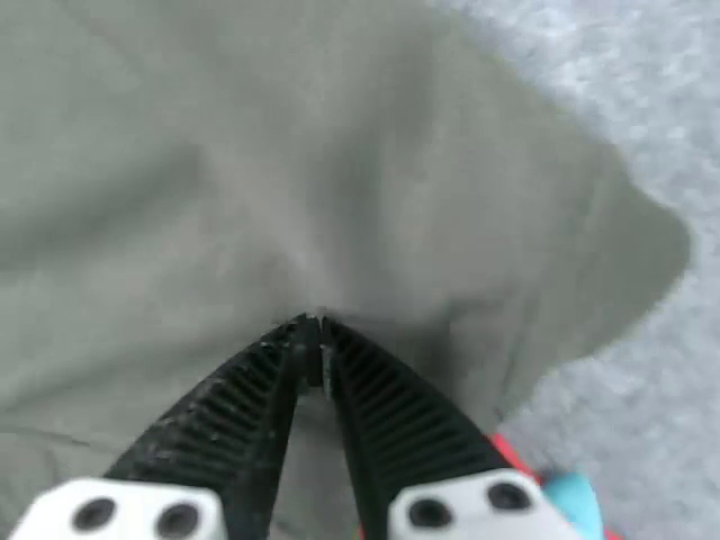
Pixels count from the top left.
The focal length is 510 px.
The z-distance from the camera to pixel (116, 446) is 136 mm.
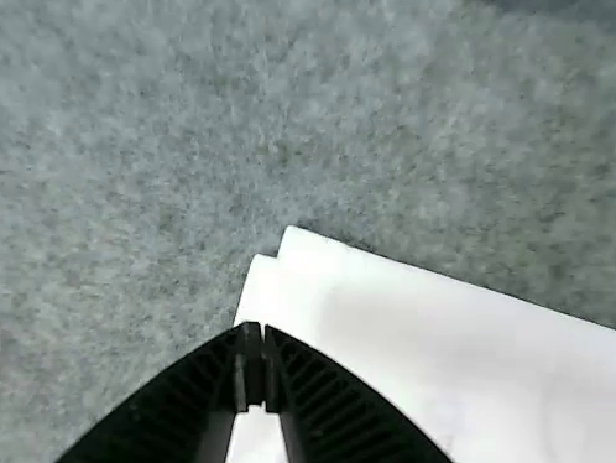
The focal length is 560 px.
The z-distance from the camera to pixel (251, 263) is 166 mm.
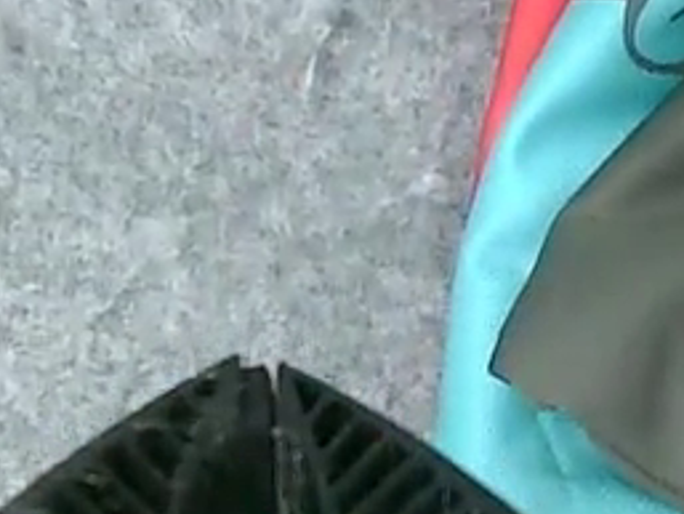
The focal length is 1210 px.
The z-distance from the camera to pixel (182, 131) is 230 mm.
